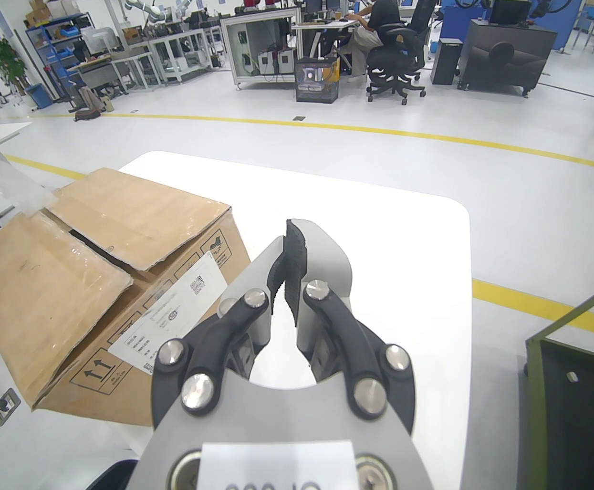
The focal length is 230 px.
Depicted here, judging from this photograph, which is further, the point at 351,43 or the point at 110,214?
the point at 351,43

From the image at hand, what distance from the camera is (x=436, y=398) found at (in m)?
0.27

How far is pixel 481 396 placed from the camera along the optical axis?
75.8cm

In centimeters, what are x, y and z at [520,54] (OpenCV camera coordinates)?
(237.0, -200.7, 207.3)

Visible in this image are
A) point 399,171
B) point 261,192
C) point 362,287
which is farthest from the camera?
point 399,171

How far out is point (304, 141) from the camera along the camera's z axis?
1986mm

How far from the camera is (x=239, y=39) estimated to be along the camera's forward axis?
107.73 inches

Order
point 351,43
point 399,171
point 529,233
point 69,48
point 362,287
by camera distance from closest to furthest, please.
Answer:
point 362,287 < point 529,233 < point 399,171 < point 351,43 < point 69,48

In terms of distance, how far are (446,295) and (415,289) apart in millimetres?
46

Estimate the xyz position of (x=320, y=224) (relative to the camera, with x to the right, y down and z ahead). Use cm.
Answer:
(4.8, -4.3, 47.2)

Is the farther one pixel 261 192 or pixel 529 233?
pixel 529 233

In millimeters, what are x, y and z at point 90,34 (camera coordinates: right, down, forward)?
(-3455, -3507, 3214)

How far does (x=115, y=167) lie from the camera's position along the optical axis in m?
2.01

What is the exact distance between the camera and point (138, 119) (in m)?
2.77

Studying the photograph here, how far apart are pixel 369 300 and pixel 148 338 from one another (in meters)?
0.29

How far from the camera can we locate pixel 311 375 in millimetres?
298

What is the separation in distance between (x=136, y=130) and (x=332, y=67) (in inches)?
93.14

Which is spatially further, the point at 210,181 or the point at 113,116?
the point at 113,116

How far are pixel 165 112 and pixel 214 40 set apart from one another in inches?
107.92

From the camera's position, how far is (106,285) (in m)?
0.20

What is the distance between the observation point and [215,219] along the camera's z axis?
26.3cm

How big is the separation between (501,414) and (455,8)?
425.9cm

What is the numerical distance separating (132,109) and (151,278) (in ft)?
13.55
